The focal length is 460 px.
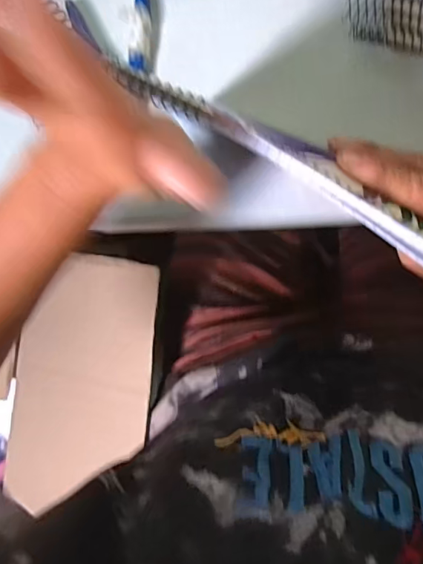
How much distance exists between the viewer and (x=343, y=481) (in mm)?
229

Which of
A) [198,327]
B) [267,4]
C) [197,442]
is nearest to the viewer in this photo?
[197,442]

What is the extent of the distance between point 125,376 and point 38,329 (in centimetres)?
12.3

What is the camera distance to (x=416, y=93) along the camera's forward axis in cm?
32.0

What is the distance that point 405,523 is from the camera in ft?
0.740

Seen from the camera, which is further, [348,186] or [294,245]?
[294,245]

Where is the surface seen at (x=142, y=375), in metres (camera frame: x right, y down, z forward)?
(-0.063, 0.086, 0.490)

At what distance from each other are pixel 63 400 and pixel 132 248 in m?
0.328

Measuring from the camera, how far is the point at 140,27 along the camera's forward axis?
35.4 centimetres

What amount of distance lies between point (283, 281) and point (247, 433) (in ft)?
0.807

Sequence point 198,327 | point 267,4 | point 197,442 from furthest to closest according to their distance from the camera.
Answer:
point 198,327 → point 267,4 → point 197,442

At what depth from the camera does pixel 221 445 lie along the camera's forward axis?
0.867 ft

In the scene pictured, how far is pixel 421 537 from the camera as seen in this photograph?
0.219m

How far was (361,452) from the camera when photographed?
25.1cm

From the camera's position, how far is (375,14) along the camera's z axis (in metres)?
0.289

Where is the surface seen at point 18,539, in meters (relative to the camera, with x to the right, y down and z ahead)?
(-0.079, 0.105, 0.229)

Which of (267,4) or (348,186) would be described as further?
(267,4)

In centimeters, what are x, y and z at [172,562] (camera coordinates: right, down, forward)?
(-1.3, 10.8, 20.9)

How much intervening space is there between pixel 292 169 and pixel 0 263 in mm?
156

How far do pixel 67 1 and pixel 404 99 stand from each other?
287 mm

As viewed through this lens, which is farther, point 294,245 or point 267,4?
point 294,245

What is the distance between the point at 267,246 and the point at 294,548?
1.115 feet

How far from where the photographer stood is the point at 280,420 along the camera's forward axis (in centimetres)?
28.3
